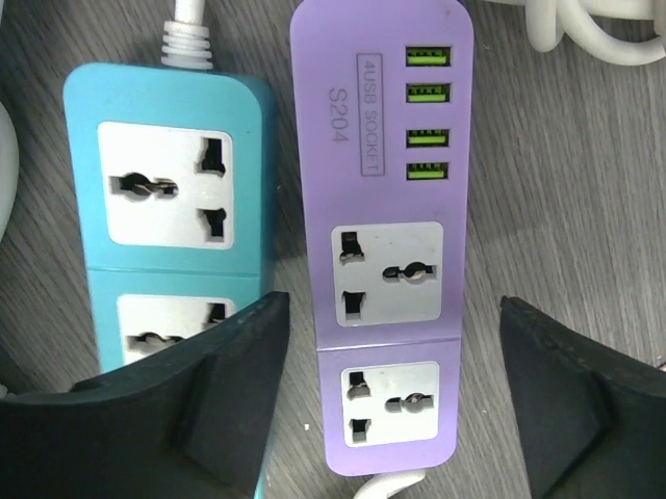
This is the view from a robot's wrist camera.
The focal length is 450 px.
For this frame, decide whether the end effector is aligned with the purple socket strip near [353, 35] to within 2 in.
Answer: No
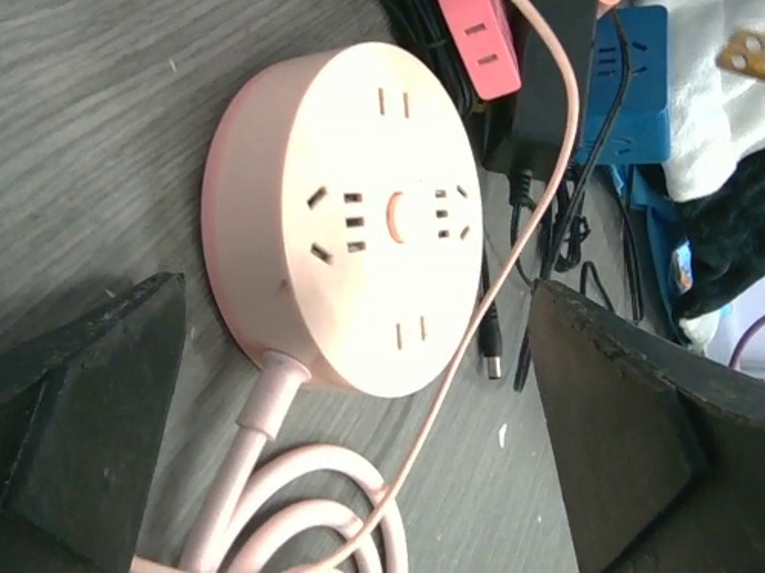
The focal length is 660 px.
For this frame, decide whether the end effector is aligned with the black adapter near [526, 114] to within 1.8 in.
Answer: No
